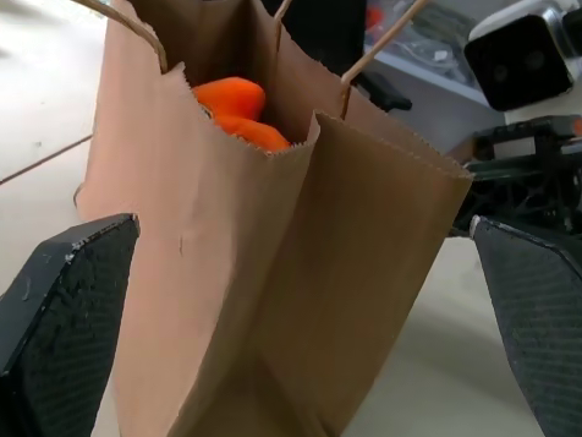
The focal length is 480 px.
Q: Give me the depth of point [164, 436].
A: It's roughly 156 millimeters from the lens.
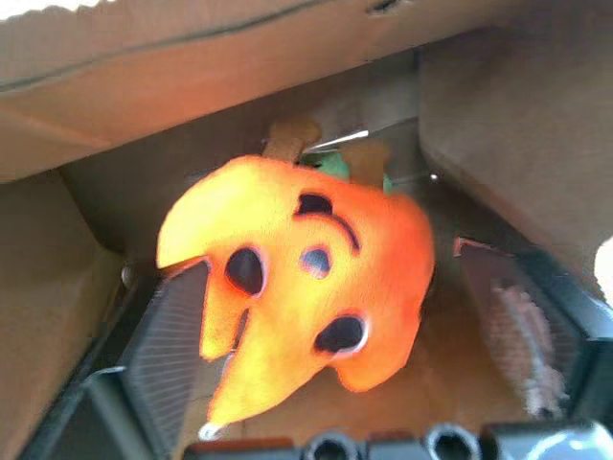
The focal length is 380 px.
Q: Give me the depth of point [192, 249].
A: It's roughly 125 millimeters from the lens.
